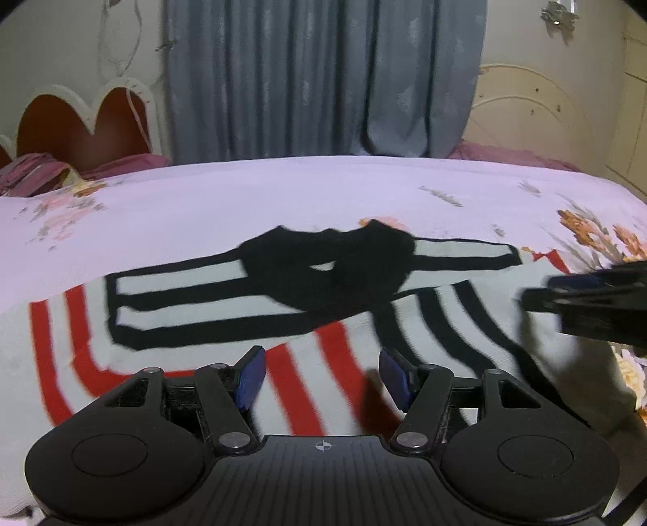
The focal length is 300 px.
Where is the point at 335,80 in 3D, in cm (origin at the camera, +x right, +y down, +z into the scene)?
(5.5, -93.9, 122.2)

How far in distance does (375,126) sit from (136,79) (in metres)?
1.21

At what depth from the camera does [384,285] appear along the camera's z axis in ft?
0.77

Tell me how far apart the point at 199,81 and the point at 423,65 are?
1073 millimetres

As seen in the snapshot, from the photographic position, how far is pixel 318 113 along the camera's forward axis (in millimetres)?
1306

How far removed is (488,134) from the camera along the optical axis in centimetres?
146.2

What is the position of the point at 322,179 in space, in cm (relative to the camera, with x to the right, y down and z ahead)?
(-0.2, -12.7, 37.9)

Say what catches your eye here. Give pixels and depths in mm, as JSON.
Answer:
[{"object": "black collar", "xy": [286, 266], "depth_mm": 246}, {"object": "grey-blue curtain", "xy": [316, 77], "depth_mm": 1194}]

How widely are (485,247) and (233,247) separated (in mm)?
250

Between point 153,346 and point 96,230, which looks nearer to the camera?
point 153,346

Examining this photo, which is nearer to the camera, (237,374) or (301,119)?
(237,374)

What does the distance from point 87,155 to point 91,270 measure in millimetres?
1471

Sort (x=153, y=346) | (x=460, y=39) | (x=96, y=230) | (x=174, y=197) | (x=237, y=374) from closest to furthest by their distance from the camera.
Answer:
(x=237, y=374), (x=153, y=346), (x=96, y=230), (x=174, y=197), (x=460, y=39)

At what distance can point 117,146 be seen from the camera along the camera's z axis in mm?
1152

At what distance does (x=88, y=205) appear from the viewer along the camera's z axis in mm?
323

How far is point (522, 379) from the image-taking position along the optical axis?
0.16 meters

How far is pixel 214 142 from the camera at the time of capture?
128.2 cm

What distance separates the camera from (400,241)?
0.912 ft
